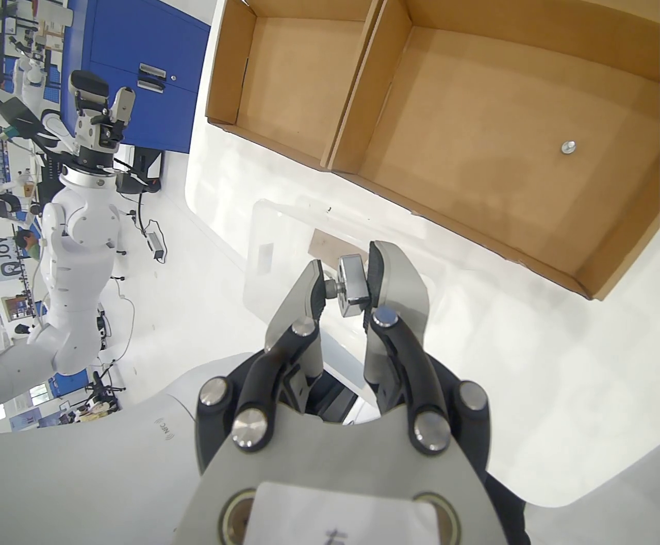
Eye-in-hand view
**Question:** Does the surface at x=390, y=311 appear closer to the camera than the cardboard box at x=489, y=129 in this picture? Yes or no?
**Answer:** Yes

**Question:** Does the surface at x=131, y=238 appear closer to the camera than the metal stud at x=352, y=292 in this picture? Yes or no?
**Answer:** No

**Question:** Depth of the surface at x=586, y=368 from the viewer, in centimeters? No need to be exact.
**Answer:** Around 26 centimeters

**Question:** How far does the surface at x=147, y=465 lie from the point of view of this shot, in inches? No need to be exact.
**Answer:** Around 12 inches

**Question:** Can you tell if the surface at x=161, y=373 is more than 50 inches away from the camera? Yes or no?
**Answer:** Yes

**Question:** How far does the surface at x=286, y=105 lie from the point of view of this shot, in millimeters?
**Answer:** Around 435 millimeters

